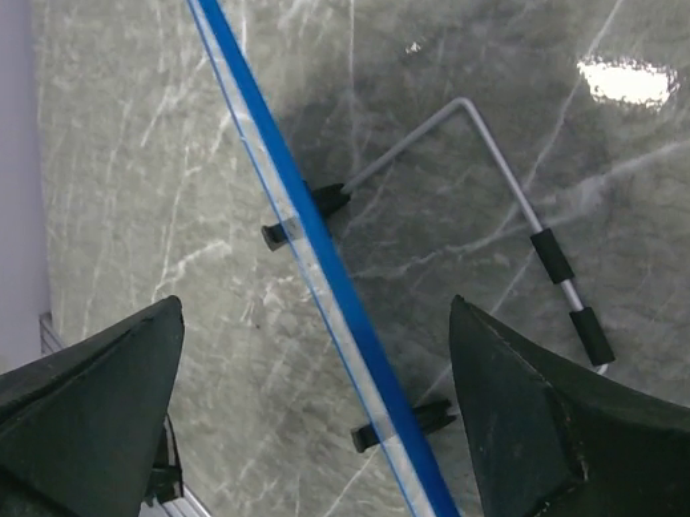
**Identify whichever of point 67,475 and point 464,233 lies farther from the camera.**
That's point 464,233.

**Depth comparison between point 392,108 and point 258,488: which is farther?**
The more distant is point 258,488.

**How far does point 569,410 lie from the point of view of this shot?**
Estimated at 75 millimetres.

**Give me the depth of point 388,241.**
324 millimetres or so.

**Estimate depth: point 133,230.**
That's 564 millimetres.

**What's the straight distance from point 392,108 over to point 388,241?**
Roughly 80 millimetres.

